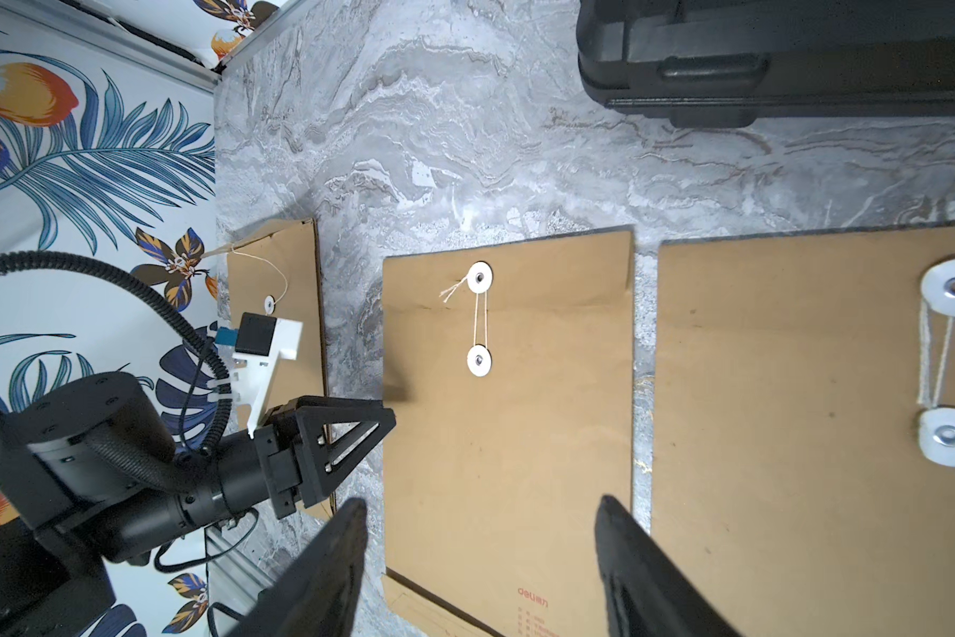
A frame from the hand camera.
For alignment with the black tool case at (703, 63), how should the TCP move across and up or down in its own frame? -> 96 mm to the right / 110 mm up
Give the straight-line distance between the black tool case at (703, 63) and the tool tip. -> 192 mm
